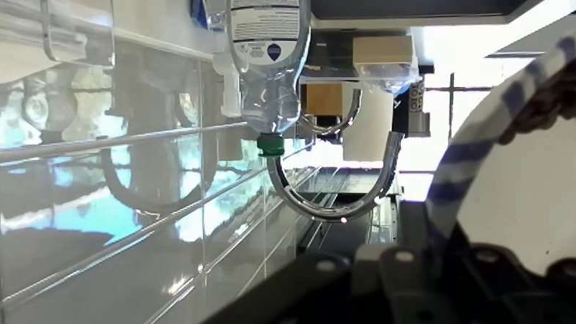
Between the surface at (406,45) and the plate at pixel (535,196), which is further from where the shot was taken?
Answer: The surface at (406,45)
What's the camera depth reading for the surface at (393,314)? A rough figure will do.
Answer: 10 cm
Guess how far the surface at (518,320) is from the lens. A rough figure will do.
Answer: 9 cm
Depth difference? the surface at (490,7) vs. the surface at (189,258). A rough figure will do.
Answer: 34 cm
